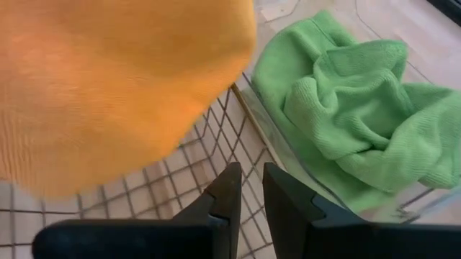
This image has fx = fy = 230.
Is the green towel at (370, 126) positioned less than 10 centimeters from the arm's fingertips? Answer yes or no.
no
